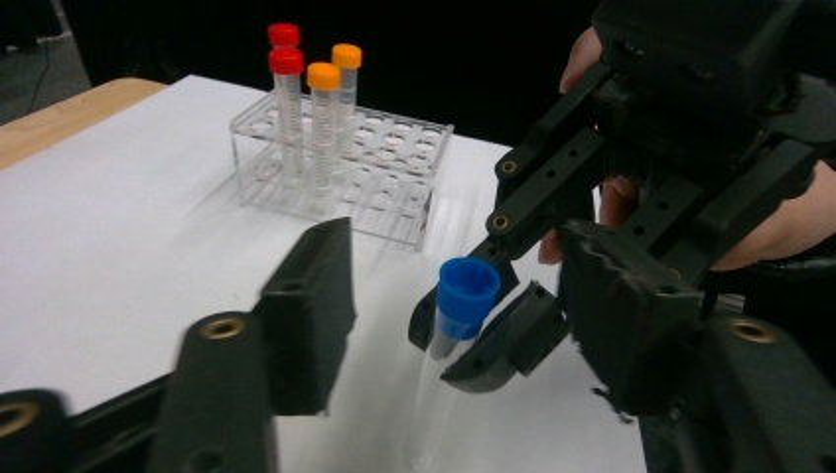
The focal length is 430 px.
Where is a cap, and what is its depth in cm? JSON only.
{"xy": [468, 294], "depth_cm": 11.3}
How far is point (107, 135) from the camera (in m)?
0.403
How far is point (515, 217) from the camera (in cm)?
14.8
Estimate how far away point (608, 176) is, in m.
0.160
